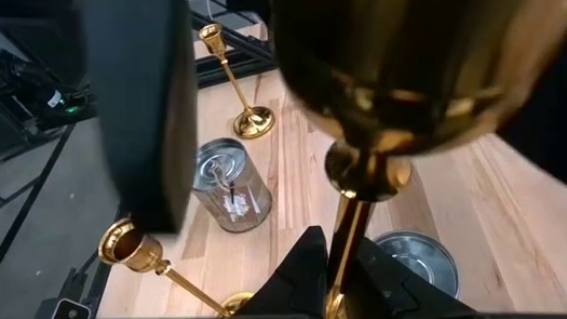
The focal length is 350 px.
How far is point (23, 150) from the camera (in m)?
2.39
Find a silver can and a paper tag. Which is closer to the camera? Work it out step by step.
Silver can: at (230, 190), depth ~ 36.4 cm
Paper tag: at (55, 98), depth ~ 69.9 cm
Compare the depths: 36.4 < 69.9
Closer: silver can
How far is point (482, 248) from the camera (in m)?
0.35
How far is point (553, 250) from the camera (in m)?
0.33
